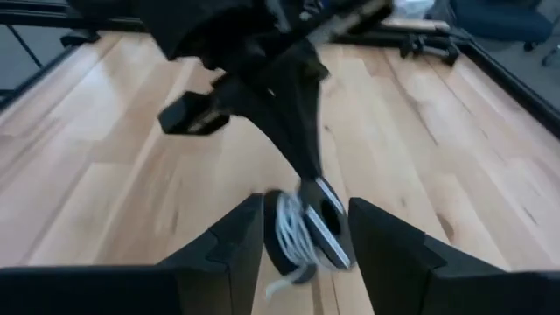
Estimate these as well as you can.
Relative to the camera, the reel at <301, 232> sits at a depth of 0.167 m.
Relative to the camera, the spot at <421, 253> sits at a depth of 0.064 m.
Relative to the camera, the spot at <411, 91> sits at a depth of 0.448 m.
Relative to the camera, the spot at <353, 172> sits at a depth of 0.312 m.
